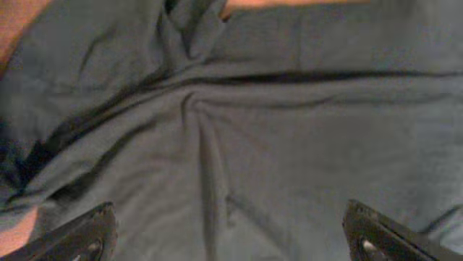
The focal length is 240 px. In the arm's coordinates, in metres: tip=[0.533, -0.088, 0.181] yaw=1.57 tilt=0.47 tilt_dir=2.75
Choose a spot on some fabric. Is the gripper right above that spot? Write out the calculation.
Fabric: pixel (239, 122)
Spot straight below the gripper: (201, 155)
Offset right in the image ≈ 0.046 m
Offset up in the image ≈ 0.041 m
Image right, in the arm's axes = (cos(yaw), sin(yaw)) = (cos(1.57), sin(1.57)) = (0.001, 1.000)
Image up, in the arm's axes = (-sin(yaw), cos(yaw)) = (-1.000, 0.001)
Move = offset right * image right + offset up * image up = 0.046 * (0.001, 1.000) + 0.041 * (-1.000, 0.001) = (-0.041, 0.046) m
Goal = tip + move = (0.533, -0.088) + (-0.041, 0.046) = (0.492, -0.042) m
Length of the move = sqrt((-0.041)^2 + 0.046^2) = 0.062 m
Lined up (within 0.02 m)? 0.062 >= 0.02, so no
